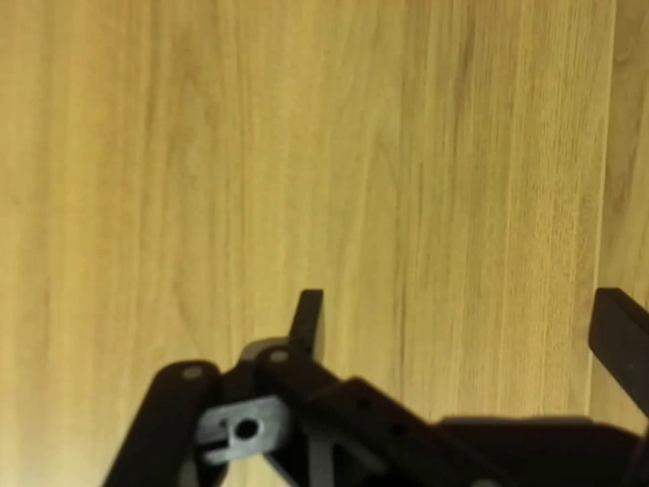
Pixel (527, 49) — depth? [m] The estimated depth of pixel (527, 49) from the camera is 0.314 m.
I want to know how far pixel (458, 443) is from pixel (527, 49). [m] Straight-line distance, pixel (458, 443) to pixel (527, 49): 0.305 m.
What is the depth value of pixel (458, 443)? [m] As far as I can tell, pixel (458, 443) is 0.078 m from the camera.
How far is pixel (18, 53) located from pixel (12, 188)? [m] The estimated distance from pixel (12, 188) to pixel (18, 53) is 0.084 m.
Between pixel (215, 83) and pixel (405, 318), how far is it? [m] The straight-line distance between pixel (405, 318) and pixel (215, 83) is 0.193 m.
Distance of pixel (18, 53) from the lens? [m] Looking through the camera, pixel (18, 53) is about 0.325 m away.
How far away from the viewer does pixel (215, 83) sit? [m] The distance from the camera to pixel (215, 83) is 0.319 m.
